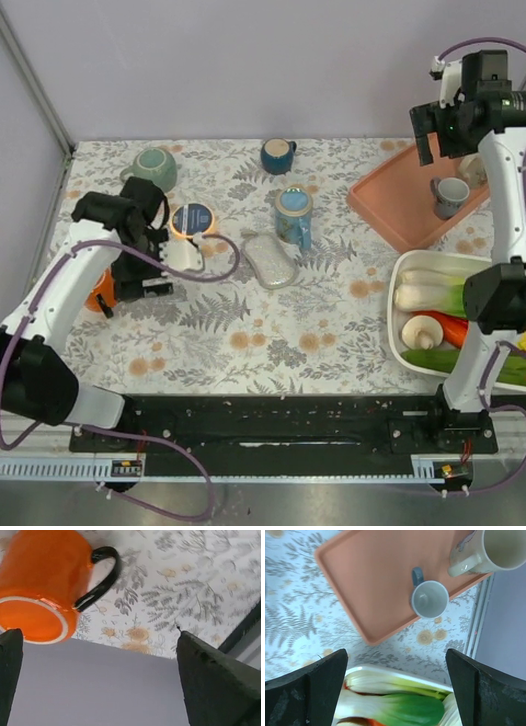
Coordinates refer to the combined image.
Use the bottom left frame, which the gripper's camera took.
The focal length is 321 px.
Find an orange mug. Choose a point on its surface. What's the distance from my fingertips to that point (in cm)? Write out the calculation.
Where the fingertips would meet: pixel (97, 635), depth ~ 14.9 cm
Orange mug: pixel (46, 580), depth ~ 25.9 cm
Forward = object depth - fingertip depth = 25.9 - 14.9 = 11.0 cm
Right of the fingertips ~ -4.3 cm
Down from the fingertips ~ -3.0 cm
Distance = sqrt(forward**2 + right**2 + down**2) = sqrt(11.0**2 + (-4.3)**2 + (-3.0)**2) = 12.2 cm
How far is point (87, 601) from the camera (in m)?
0.281
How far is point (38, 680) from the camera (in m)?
0.450
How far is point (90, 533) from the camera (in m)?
0.304
